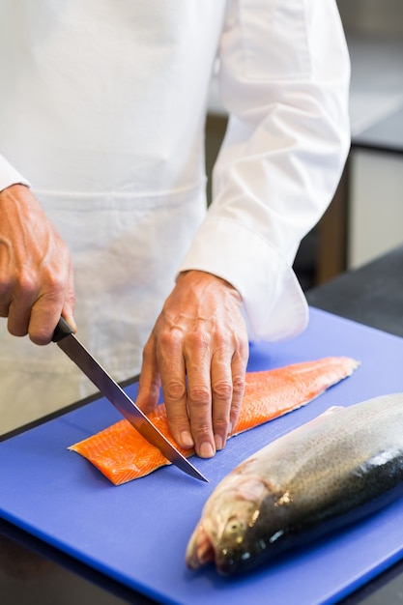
Operator: is the salmon fillet seen at column 254, row 412 thinner than 0.035 m across
Robot: no
Operator: For this image, determine the depth of the knife seen at column 118, row 396. No need to be exact.
Robot: 1.4 m
